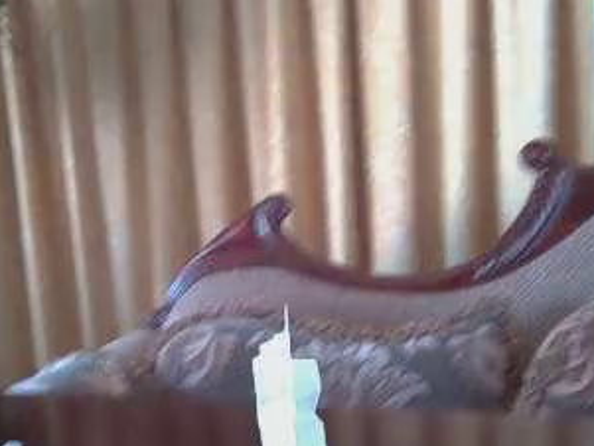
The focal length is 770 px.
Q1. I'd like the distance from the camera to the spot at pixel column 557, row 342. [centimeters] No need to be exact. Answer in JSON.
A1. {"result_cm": 132}

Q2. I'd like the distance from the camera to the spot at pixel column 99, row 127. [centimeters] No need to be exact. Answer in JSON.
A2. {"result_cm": 246}

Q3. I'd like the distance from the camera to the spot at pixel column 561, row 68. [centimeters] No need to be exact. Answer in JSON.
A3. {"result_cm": 203}

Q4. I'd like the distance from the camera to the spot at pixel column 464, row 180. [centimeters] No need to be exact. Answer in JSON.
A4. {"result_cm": 214}

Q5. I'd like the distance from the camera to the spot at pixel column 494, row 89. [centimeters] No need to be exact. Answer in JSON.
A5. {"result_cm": 210}

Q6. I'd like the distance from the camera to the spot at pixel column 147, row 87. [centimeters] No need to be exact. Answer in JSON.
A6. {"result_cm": 240}

